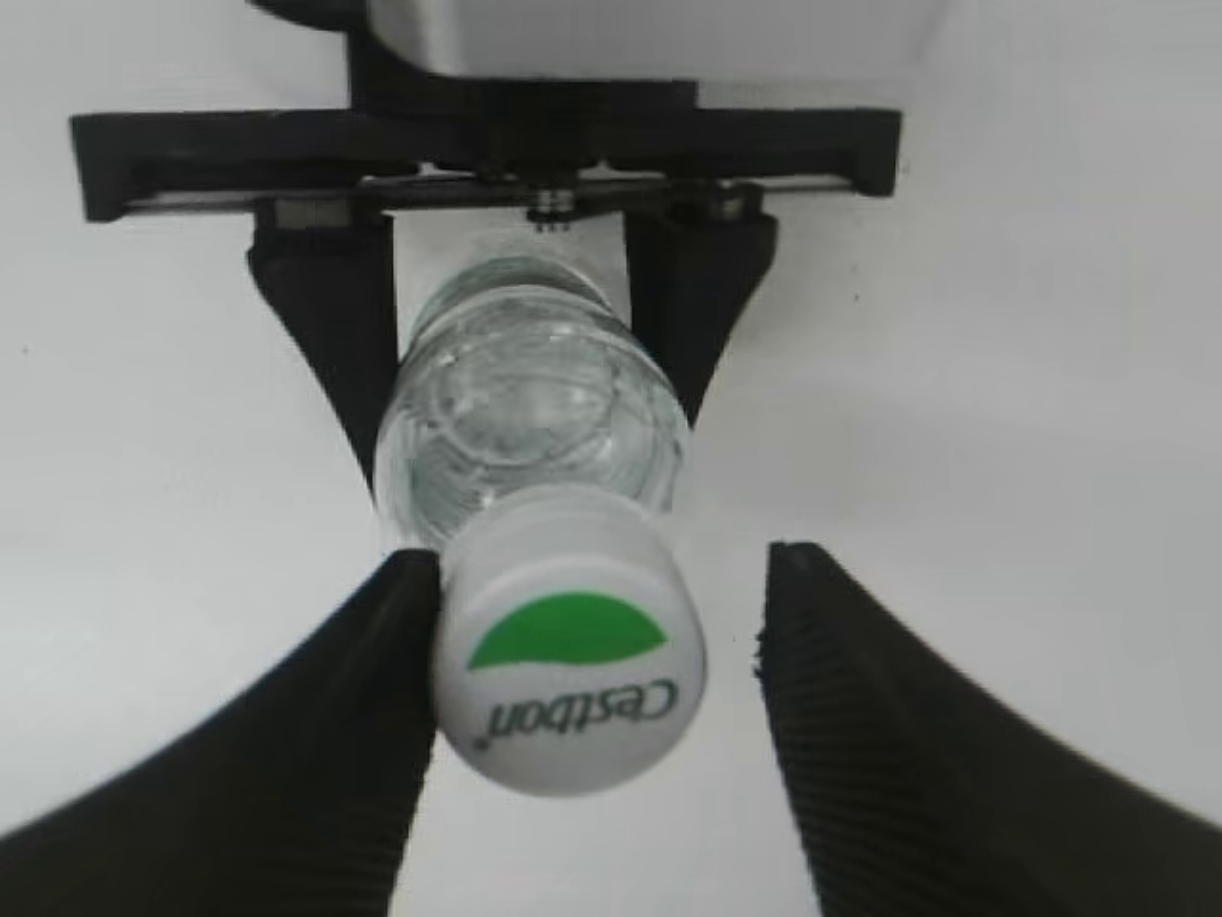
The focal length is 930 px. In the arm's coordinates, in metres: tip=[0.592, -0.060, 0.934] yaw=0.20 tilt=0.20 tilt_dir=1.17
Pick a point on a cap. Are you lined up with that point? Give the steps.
Cap: pixel (564, 637)
Spot straight below the gripper: (606, 620)
Gap right in the image ≈ -0.006 m
Gap up in the image ≈ 0.003 m
Image right, in the arm's axes = (cos(yaw), sin(yaw)) = (cos(0.20), sin(0.20)) = (0.980, 0.199)
Image up, in the arm's axes = (-sin(yaw), cos(yaw)) = (-0.199, 0.980)
Move = gap right · image right + gap up · image up = -0.006 · (0.980, 0.199) + 0.003 · (-0.199, 0.980) = (-0.006, 0.002) m
Goal = tip + move = (0.592, -0.060) + (-0.006, 0.002) = (0.586, -0.058) m
Distance to move = √((-0.006)² + 0.002²) = 0.006 m
Lined up (within 0.02 m)? 0.006 < 0.02, so yes
